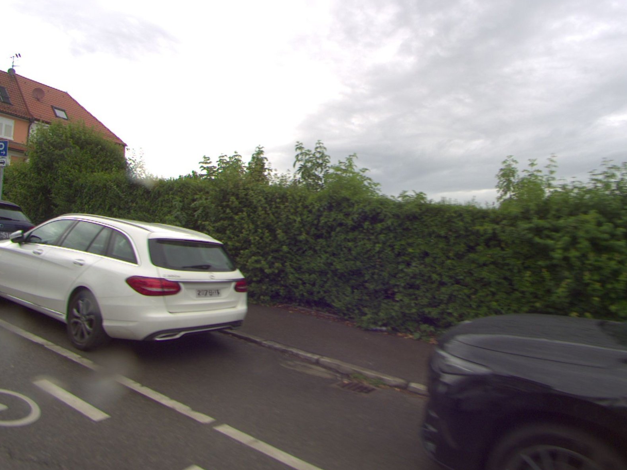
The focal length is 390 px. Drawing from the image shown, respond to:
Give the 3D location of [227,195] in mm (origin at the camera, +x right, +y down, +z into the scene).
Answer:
(-1830, -820, 8650)

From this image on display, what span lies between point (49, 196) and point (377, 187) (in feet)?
35.3

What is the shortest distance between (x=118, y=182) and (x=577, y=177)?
10.6 m

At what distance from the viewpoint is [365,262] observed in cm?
710

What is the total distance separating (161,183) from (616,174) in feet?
31.2

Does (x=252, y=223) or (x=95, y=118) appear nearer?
(x=252, y=223)

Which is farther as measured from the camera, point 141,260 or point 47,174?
point 47,174

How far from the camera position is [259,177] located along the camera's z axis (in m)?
9.42

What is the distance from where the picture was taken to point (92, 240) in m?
4.95

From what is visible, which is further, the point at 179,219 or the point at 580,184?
the point at 179,219

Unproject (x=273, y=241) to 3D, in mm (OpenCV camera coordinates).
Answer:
(-818, 125, 8113)

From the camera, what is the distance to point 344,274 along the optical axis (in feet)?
23.9

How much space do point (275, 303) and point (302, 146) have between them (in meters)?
3.31

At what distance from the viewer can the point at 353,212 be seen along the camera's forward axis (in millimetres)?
7212

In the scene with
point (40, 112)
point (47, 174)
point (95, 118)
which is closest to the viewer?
point (47, 174)

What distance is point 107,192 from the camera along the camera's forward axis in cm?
1132

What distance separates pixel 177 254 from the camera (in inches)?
179

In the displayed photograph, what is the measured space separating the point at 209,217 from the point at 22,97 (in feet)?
136

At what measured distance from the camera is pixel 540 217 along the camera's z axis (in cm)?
549

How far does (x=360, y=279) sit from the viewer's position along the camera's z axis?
282 inches

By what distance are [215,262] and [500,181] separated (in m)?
8.33

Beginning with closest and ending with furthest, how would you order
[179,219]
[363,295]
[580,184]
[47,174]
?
[580,184] < [363,295] < [179,219] < [47,174]

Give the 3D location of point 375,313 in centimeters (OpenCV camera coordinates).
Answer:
(110, 133, 688)
